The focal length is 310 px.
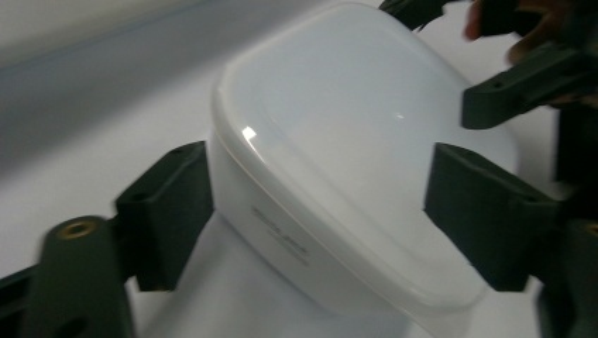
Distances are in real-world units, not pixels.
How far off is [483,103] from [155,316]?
0.497 ft

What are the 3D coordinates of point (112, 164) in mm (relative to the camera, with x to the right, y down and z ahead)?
(-82, -2, 133)

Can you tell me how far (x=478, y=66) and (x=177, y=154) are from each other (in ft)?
1.128

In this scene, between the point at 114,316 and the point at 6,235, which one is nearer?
the point at 114,316

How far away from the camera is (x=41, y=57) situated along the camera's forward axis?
14.2cm

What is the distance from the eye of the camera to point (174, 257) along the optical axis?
8.0 cm

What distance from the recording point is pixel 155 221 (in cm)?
7.0

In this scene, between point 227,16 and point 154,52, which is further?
point 227,16

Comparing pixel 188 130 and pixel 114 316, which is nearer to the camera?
pixel 114 316

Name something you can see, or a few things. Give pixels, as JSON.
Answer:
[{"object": "white lidded container", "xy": [337, 175]}]

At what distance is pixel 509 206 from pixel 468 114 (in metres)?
0.073

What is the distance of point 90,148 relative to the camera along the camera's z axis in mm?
133

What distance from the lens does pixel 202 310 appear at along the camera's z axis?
0.120m

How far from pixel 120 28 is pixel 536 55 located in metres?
0.202

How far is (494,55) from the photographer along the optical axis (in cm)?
35.9

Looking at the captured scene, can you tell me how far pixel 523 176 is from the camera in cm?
26.0

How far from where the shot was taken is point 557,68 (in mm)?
113

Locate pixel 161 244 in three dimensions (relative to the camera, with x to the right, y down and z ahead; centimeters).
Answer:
(-3.3, 1.8, 7.3)
